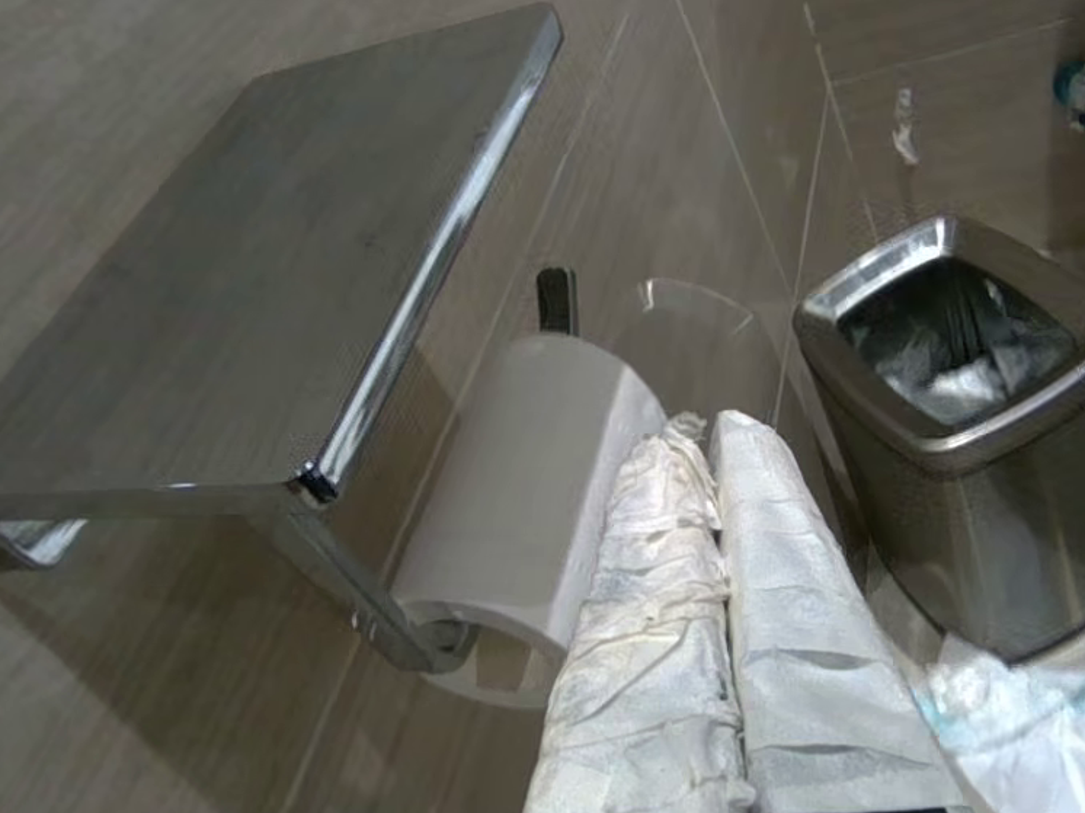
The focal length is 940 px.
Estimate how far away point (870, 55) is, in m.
1.02
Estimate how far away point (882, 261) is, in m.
0.80
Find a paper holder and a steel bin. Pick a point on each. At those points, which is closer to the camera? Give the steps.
Paper holder: pixel (266, 290), depth ≈ 20.4 cm
Steel bin: pixel (970, 450), depth ≈ 64.7 cm
Comparison: 20.4 < 64.7
Closer: paper holder
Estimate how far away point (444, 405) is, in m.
0.37
